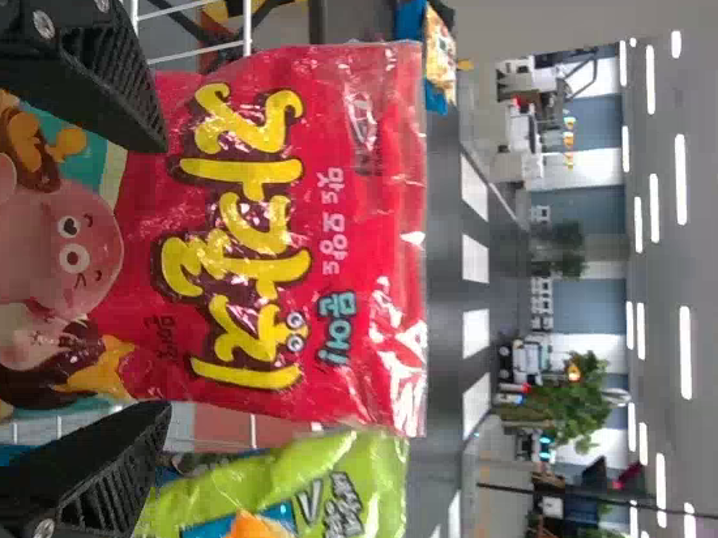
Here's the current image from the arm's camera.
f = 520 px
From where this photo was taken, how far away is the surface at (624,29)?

188.4 cm.

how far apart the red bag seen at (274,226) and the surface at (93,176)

7.1 cm.

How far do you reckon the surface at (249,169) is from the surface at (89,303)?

7.8 cm.

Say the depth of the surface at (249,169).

19.8 cm.

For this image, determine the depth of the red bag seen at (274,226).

19.7 cm.

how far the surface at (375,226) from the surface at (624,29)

213.1 cm.

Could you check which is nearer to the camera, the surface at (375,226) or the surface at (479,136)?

The surface at (375,226).

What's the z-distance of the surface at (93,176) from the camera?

19.6 cm.

